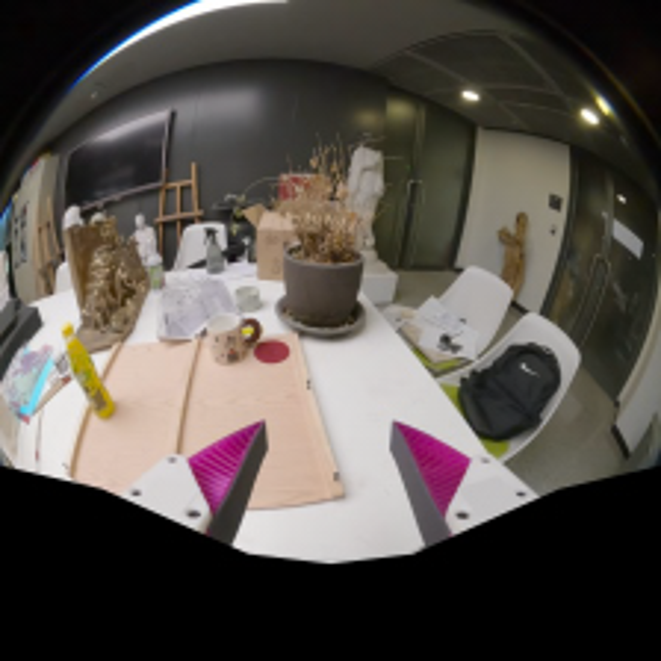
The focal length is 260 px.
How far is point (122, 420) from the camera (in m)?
0.383
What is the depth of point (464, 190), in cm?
320.1
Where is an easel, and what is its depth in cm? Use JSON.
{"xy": [178, 208], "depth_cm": 201.3}
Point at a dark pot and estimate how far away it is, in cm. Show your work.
Location: (323, 281)
Endpoints: (284, 287), (355, 293)
Apparent span = sqrt((355 - 284)^2 + (293 - 287)^2) = 71 px
True span ≈ 19.1 cm
Distance from the camera = focal length * true span / apparent span = 260 * 19.1 / 71 = 69.9 cm
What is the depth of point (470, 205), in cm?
336.8
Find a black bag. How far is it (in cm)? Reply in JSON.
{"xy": [509, 388], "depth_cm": 78.6}
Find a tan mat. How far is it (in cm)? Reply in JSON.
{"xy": [163, 399], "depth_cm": 45.9}
